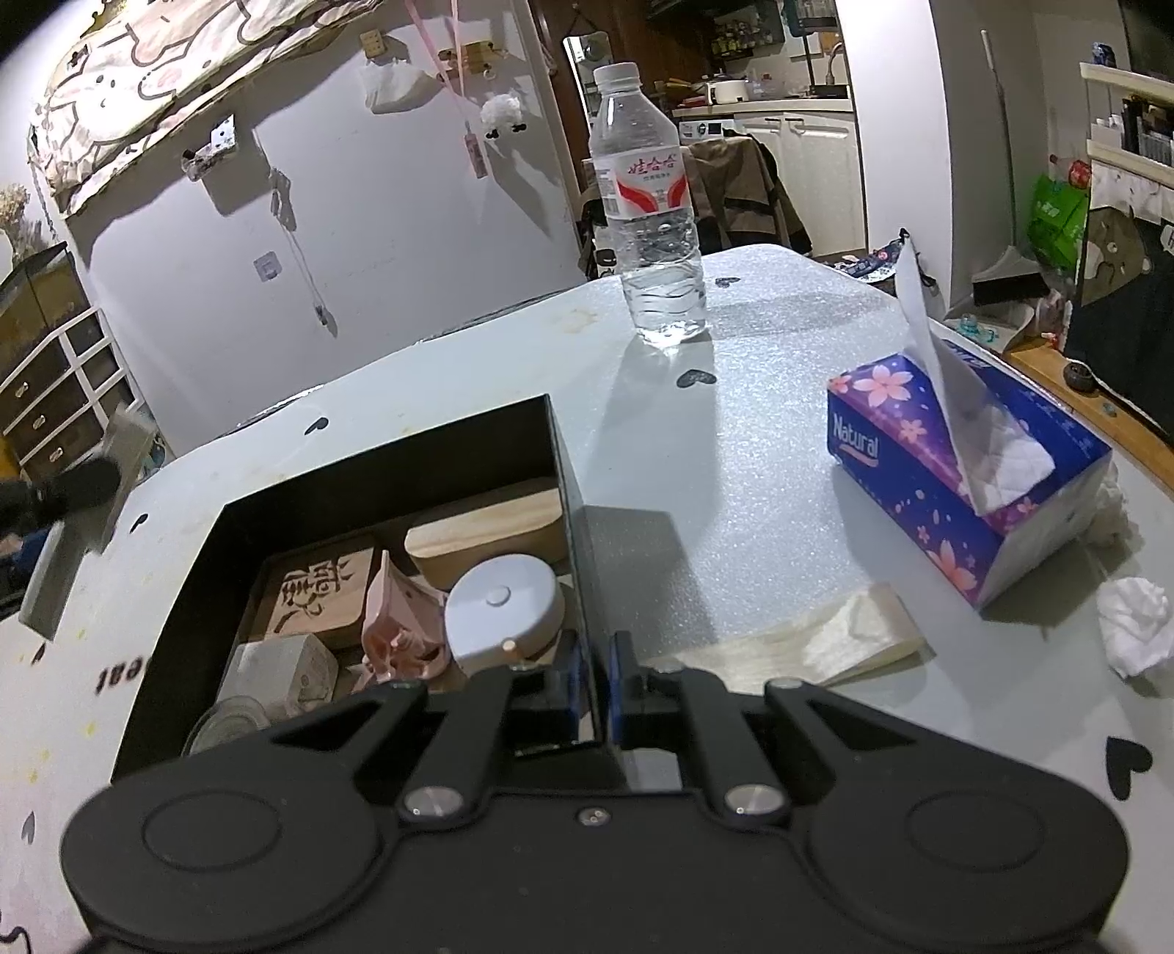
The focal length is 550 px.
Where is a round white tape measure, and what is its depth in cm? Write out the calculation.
Position in the image: (503, 609)
Edges: (445, 627), (562, 593)
Span in pixels = √((562 - 445)² + (627 - 593)²) = 122 px
Real span ≈ 5.2 cm
Distance = focal length · real span / span in pixels = 550 · 5.2 / 122 = 23.4 cm
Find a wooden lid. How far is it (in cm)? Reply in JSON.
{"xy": [483, 529], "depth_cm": 25.4}
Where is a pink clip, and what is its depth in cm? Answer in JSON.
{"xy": [400, 624], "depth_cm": 21.5}
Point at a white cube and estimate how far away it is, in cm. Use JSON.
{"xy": [282, 672], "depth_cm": 20.4}
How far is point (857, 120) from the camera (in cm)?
130.1
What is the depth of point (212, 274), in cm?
89.4
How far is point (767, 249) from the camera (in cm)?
53.8
